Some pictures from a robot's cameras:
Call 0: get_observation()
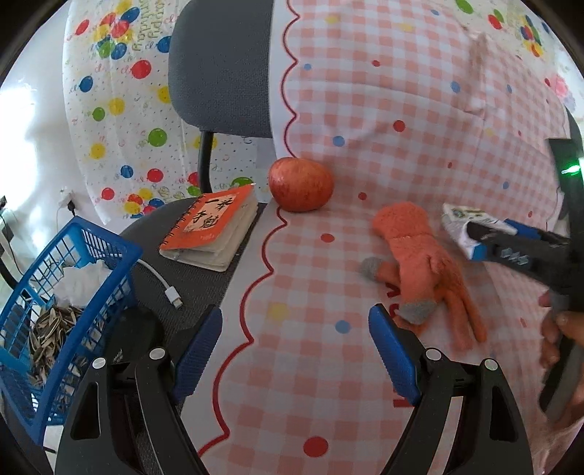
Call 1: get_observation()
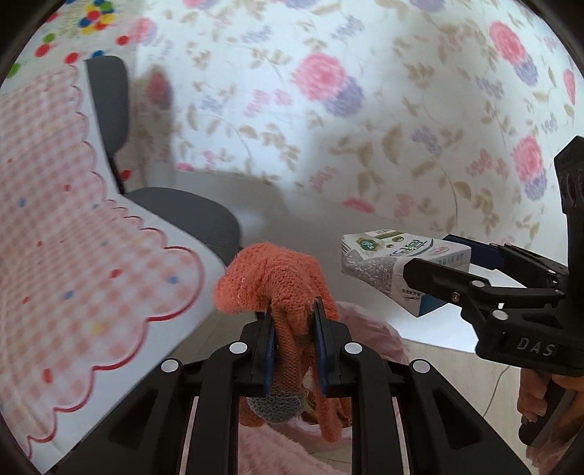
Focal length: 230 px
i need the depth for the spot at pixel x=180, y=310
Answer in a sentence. The distance from the camera to the spot at pixel x=180, y=310 comes out to 188 millimetres.
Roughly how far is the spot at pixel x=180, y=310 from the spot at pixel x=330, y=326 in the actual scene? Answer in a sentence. Between the spot at pixel x=180, y=310 and the spot at pixel x=330, y=326, the distance is 159 millimetres.
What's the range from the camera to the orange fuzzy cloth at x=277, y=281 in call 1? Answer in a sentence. The camera is separated from the orange fuzzy cloth at x=277, y=281 in call 1 by 112 millimetres.
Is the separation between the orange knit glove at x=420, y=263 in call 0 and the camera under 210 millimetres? yes
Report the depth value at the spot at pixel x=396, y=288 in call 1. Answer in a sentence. The spot at pixel x=396, y=288 in call 1 lies at roughly 131 millimetres from the camera.
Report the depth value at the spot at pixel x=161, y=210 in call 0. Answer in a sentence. From where the picture was taken, the spot at pixel x=161, y=210 in call 0 is about 252 millimetres away.
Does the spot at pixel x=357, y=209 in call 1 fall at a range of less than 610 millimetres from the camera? yes
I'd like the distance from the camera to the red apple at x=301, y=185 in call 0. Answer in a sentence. The red apple at x=301, y=185 in call 0 has a depth from the camera of 249 millimetres.
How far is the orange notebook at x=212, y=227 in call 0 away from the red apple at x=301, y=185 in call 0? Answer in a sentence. The direct distance between the orange notebook at x=212, y=227 in call 0 and the red apple at x=301, y=185 in call 0 works out to 111 millimetres.
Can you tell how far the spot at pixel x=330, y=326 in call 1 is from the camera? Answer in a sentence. The range from the camera to the spot at pixel x=330, y=326 in call 1 is 91 millimetres.
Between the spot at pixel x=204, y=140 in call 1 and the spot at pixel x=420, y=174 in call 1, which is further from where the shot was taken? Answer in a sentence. Of the spot at pixel x=420, y=174 in call 1 and the spot at pixel x=204, y=140 in call 1, the one with the larger depth is the spot at pixel x=204, y=140 in call 1.
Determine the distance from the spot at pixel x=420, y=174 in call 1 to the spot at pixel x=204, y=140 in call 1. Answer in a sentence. Measured in 3D, the distance from the spot at pixel x=420, y=174 in call 1 to the spot at pixel x=204, y=140 in call 1 is 532 millimetres.
